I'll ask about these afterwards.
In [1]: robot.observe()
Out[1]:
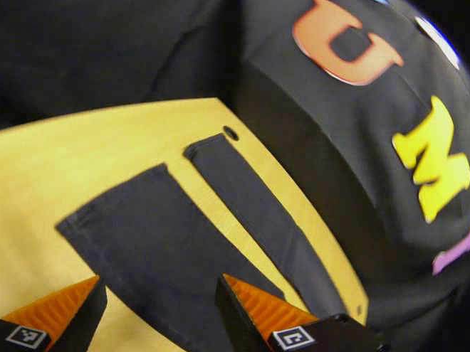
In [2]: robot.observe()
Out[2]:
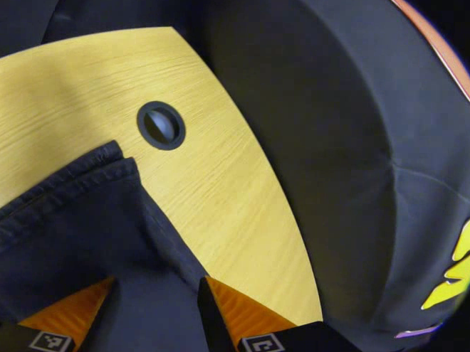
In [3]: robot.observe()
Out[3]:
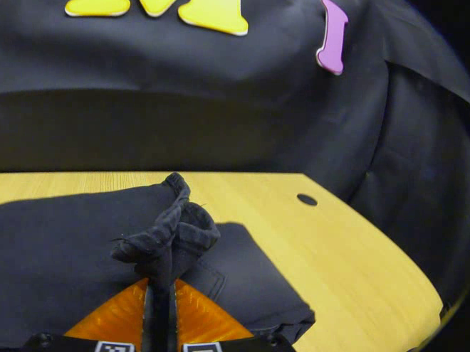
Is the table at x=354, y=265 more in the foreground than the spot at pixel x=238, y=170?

Yes

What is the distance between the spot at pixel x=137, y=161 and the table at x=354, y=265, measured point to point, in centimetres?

They're about 47.0cm apart.

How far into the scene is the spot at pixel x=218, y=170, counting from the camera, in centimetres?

Somewhere near 54.9cm.

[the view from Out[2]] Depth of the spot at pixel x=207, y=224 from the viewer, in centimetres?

21.4cm or so.

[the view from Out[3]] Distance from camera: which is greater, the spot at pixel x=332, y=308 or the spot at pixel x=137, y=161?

The more distant is the spot at pixel x=137, y=161.

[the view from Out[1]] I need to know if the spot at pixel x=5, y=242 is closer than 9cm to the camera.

No

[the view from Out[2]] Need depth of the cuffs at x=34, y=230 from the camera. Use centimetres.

Estimated at 9.2cm.

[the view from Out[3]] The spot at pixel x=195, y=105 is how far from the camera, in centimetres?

42.3cm from the camera.

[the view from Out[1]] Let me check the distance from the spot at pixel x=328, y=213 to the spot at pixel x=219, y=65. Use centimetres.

64.9cm

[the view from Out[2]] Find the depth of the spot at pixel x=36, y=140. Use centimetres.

It's about 10.9cm away.

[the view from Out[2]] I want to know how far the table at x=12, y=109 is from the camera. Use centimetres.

9.5cm, roughly.

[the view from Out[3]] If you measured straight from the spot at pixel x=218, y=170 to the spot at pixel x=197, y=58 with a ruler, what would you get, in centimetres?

I get 29.4cm.

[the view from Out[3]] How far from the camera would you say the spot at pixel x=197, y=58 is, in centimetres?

Approximately 37.4cm.

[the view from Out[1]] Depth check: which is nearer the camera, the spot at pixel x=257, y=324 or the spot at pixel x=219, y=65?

Pretty sure it's the spot at pixel x=257, y=324.

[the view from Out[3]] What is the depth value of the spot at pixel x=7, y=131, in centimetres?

It's 24.2cm away.

